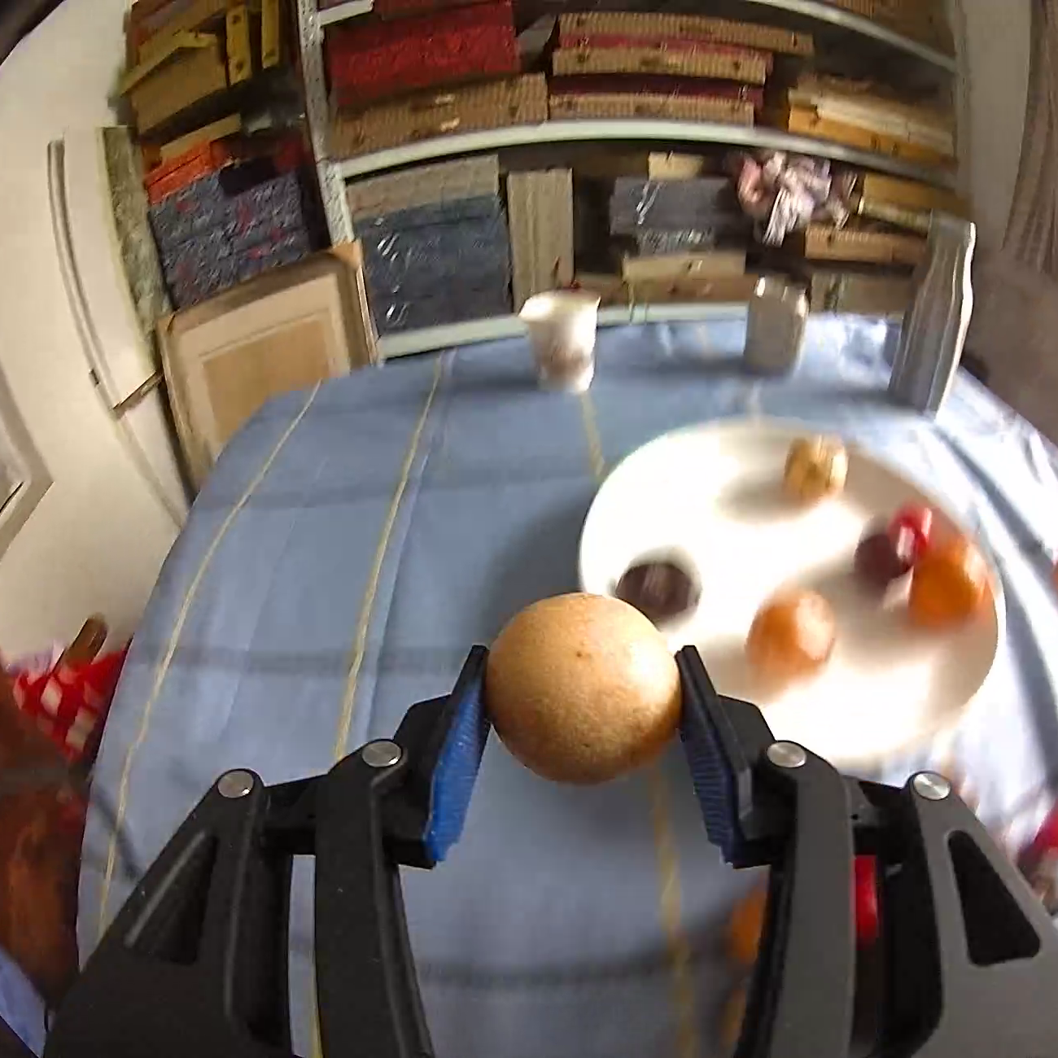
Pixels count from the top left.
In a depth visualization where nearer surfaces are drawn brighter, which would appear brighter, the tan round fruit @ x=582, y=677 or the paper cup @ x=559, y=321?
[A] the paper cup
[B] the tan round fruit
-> [B]
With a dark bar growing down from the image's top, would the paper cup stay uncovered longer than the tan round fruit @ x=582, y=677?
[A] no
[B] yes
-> [A]
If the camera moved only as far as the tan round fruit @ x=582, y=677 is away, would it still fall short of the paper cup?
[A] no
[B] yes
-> [B]
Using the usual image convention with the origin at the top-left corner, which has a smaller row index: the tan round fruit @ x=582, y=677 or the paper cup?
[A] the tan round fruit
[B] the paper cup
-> [B]
